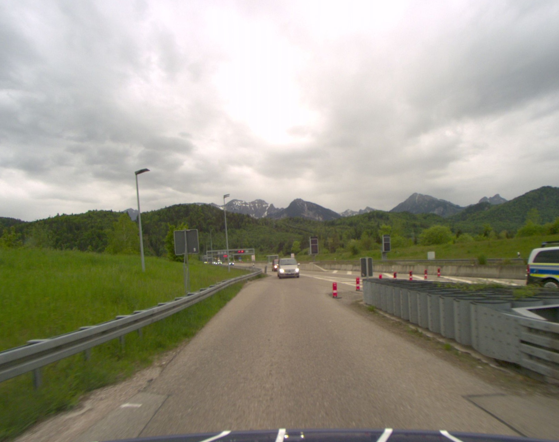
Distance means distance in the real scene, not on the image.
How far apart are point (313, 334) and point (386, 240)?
186 feet

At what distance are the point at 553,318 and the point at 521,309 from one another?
52 cm

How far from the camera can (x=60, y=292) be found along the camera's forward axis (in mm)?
8731

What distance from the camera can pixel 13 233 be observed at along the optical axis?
27.9 m

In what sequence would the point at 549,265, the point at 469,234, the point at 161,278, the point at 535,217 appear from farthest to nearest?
the point at 469,234 > the point at 535,217 > the point at 161,278 > the point at 549,265

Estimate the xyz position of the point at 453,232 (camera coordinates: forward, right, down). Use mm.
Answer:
(75327, 41581, 2833)

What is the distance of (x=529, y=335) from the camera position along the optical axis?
3.71 metres

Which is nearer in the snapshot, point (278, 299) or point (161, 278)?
point (278, 299)

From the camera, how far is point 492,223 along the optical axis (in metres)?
51.2

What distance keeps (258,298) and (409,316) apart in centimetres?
911

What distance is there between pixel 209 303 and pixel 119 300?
395 centimetres

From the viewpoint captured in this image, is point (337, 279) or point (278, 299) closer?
point (278, 299)

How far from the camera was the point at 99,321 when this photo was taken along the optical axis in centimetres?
717

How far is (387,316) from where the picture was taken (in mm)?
9250

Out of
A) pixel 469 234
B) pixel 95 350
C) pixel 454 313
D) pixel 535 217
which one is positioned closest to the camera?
pixel 95 350

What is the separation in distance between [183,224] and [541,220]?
6366 centimetres

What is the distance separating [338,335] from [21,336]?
257 inches

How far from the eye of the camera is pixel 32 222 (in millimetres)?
28656

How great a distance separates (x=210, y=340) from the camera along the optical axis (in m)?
6.93

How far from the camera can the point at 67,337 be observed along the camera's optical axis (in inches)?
233

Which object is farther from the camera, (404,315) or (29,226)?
(29,226)

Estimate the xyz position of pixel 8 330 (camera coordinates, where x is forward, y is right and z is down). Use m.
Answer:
(5.78, -5.15, 2.07)

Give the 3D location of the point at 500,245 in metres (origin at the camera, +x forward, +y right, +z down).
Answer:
(50.01, 35.44, 3.99)
